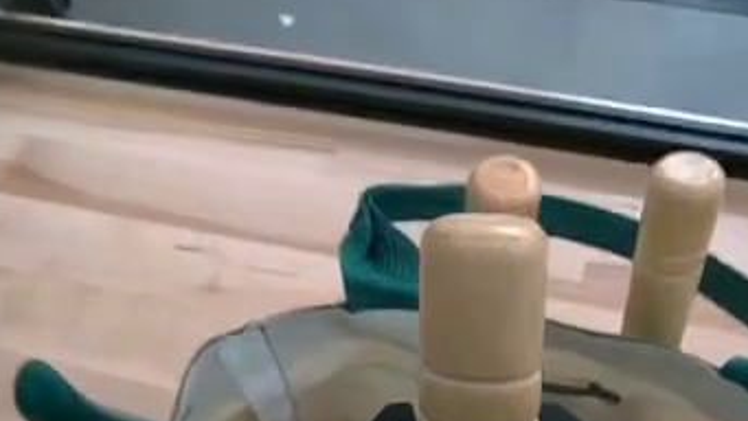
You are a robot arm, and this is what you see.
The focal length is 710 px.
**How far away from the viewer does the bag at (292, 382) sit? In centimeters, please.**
17.6 cm

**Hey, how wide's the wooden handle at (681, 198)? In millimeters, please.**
16 mm

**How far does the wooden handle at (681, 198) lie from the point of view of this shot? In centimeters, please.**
16.5 cm

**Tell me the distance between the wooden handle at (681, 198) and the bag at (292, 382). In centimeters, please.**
10.3 cm

